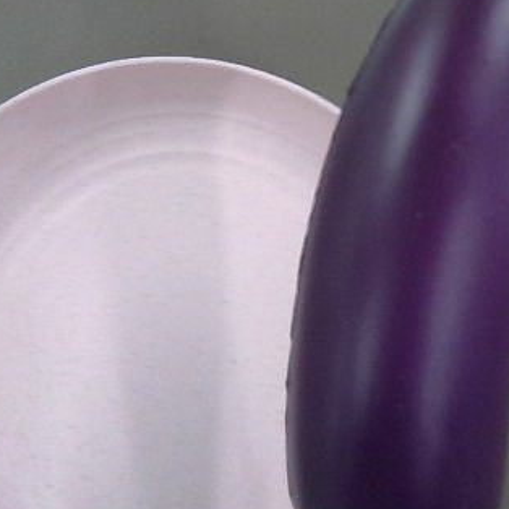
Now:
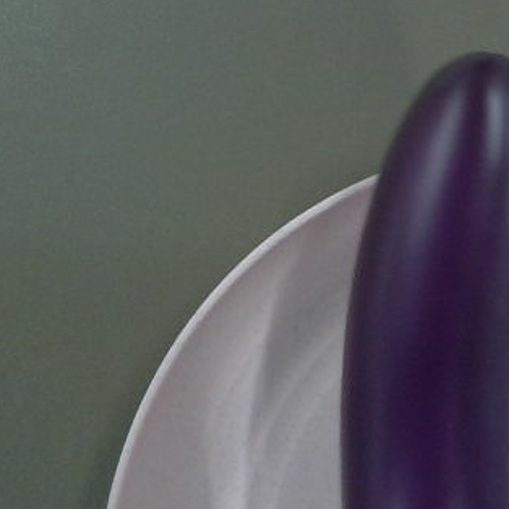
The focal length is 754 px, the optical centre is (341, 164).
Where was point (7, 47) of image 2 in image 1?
out of view
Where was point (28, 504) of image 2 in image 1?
out of view
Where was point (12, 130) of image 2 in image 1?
out of view
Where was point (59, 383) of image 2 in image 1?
out of view
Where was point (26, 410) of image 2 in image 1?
out of view
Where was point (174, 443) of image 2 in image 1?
out of view
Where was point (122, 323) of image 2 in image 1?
out of view
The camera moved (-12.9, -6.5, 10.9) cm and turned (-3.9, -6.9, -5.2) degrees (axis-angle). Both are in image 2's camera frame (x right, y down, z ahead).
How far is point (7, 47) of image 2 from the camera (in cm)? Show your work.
Same point in image 1: out of view, so can't triangulate
Depth ≈ 25.9 cm
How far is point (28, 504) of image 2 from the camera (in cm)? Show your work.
Same point in image 1: out of view, so can't triangulate
Depth ≈ 23.3 cm
